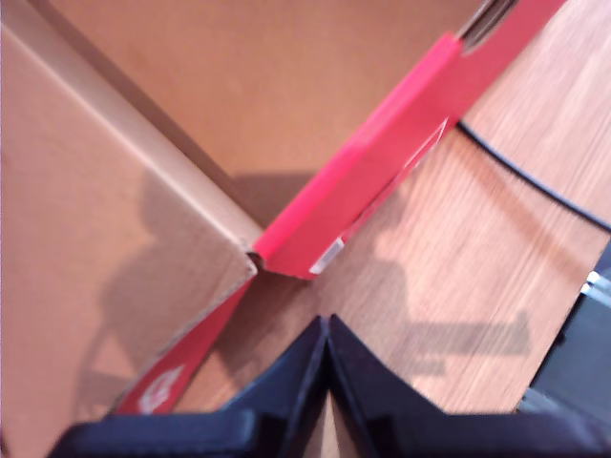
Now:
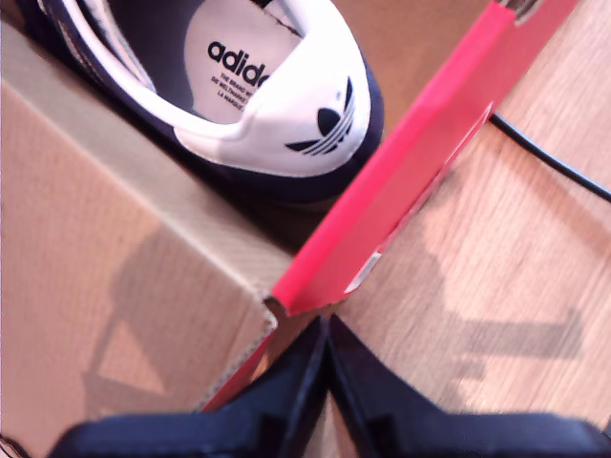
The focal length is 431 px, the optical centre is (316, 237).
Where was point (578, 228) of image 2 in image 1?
[510, 218]
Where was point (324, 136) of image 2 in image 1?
moved
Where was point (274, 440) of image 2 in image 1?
on the gripper
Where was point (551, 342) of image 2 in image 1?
[484, 315]
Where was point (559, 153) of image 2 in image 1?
[498, 154]
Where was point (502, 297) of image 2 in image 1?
[445, 275]
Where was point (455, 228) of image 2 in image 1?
[408, 214]
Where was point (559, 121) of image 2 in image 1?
[499, 127]
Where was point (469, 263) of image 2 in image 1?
[418, 245]
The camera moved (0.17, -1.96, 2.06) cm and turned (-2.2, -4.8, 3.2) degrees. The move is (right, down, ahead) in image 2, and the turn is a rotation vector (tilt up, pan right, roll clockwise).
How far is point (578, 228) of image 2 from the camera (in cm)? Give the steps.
Match in image 1: (510, 218)
Lens distortion: small
With the camera's turn undone = (510, 218) rotated by (2.2, 4.8, -3.2) degrees = (554, 188)
Shift in y = 188 - 228 = -40 px
Pixels from centre = 188 - 237 = -49 px
Depth = (focal length × move down - pixels from centre × move ahead) / shift = (431 × (-1.96) - (-49) × 2.06) / (-40) = (-844.76 - (-100.94)) / (-40) = -743.82 / (-40) = 18.6 cm
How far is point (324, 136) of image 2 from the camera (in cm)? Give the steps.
Match in image 1: it moved, so can't triangulate
Depth by eye ≈ 12.3 cm
